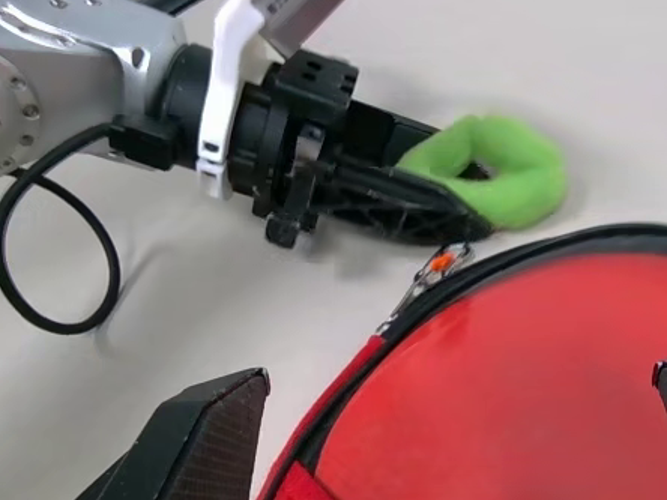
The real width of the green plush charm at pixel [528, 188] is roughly 63 mm.
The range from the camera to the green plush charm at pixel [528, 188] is 256 mm.
